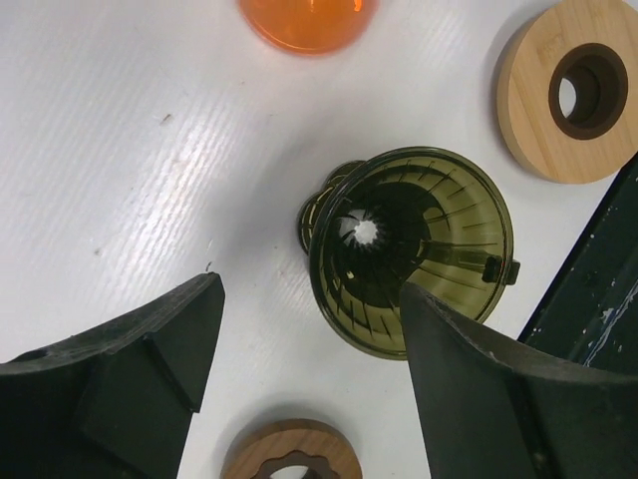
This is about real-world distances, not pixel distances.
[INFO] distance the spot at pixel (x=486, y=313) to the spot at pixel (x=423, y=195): 7.5 cm
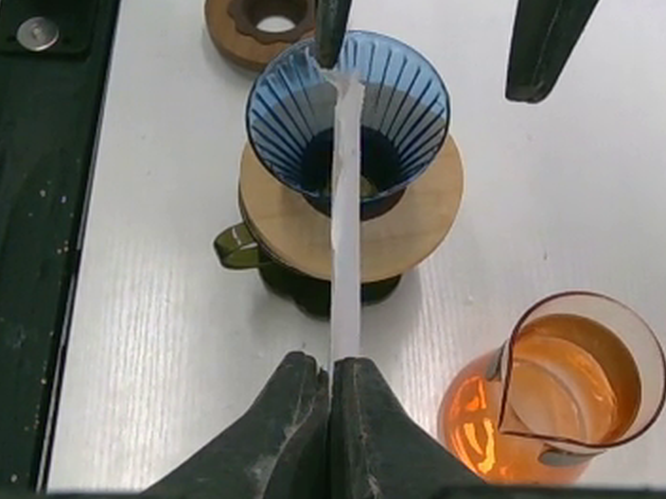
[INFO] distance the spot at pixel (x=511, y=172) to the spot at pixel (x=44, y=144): 32.0 cm
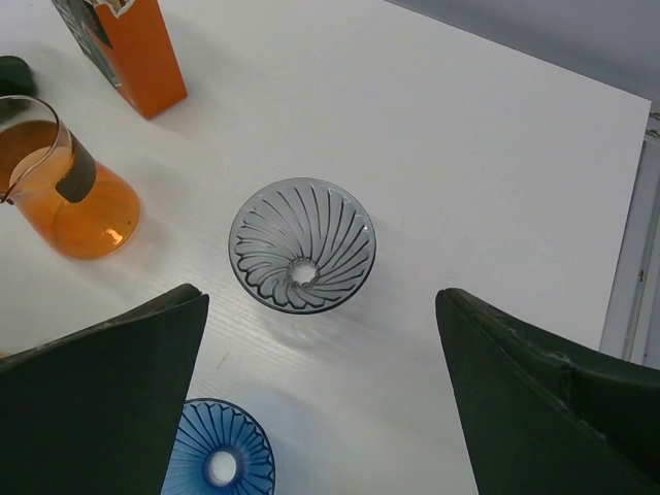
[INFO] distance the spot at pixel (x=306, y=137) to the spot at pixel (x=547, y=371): 39.3 cm
